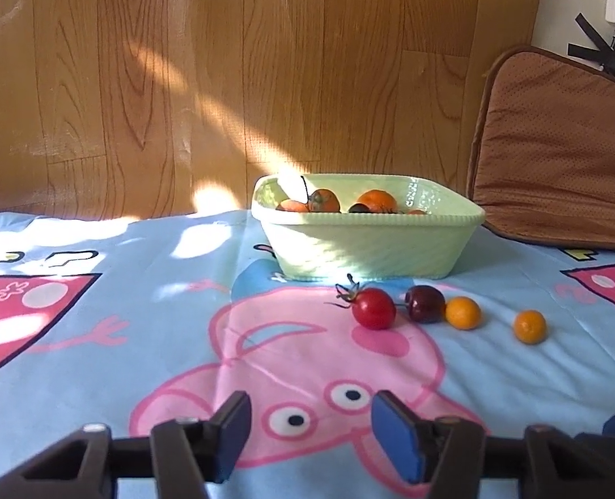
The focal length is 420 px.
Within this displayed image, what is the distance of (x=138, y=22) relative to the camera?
1.364ft

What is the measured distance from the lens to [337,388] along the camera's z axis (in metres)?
0.195

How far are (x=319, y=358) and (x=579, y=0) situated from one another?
23.68 inches

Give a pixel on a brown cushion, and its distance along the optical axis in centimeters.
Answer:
(569, 152), 49.5 centimeters

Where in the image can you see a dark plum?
[424, 303]

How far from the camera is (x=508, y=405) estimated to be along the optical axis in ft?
0.586

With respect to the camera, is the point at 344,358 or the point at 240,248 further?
the point at 240,248

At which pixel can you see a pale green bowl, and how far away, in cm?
(368,248), 28.6 cm

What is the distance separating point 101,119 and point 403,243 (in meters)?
0.394

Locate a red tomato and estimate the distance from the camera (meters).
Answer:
(373,308), 0.238 meters

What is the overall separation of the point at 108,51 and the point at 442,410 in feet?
1.642

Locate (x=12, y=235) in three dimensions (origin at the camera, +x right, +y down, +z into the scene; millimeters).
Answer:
(-331, -27, 392)

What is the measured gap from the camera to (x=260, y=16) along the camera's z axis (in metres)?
0.421

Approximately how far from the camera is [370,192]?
408mm

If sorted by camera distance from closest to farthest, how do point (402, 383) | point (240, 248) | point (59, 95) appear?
1. point (402, 383)
2. point (240, 248)
3. point (59, 95)

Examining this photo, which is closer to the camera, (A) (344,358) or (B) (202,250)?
(A) (344,358)

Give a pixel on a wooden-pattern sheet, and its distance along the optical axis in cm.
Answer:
(246, 55), 43.9 cm

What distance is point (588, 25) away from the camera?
17.43 inches

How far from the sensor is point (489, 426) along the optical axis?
0.167 metres

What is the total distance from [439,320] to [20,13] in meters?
0.579

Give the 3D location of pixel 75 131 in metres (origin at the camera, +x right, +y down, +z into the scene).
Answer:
(-0.288, -0.156, 0.459)

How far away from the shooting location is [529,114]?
18.60 inches
